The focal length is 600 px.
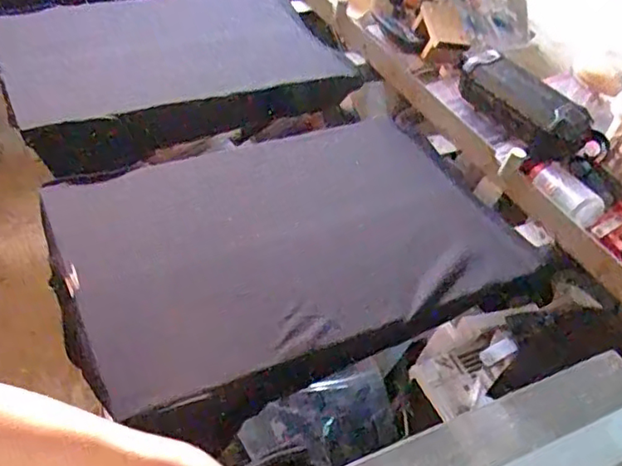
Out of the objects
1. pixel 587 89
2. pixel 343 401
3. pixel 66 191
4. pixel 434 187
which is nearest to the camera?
pixel 66 191

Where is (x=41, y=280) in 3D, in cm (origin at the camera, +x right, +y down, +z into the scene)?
(-80.7, 14.3, 175.0)

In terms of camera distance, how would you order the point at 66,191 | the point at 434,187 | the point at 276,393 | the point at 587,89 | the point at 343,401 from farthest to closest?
the point at 343,401 > the point at 587,89 > the point at 434,187 > the point at 66,191 > the point at 276,393

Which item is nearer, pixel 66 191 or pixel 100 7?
pixel 66 191

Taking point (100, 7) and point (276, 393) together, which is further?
point (100, 7)

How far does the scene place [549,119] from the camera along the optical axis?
97.8 centimetres

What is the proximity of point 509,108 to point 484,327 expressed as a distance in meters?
0.494

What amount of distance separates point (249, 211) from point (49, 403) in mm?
488

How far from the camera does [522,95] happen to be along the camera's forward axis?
102.6 cm

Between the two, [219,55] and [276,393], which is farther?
[219,55]

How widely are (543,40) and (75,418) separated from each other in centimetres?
126.0

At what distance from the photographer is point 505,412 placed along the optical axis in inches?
27.18

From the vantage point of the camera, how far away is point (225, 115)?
1.186 metres

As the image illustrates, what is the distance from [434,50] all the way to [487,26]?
188mm

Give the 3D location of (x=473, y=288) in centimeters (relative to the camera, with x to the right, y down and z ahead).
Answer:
(22.2, 7.8, 84.2)

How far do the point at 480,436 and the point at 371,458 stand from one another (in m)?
0.128

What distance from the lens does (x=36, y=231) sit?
1795mm

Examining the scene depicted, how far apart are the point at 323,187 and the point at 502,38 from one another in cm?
64.1

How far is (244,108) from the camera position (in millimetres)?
1088

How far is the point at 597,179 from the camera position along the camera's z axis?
1.003m

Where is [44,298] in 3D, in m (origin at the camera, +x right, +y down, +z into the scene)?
(-0.793, 0.194, 1.734)

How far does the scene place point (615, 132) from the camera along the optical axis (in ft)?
3.216

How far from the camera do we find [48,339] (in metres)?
1.711
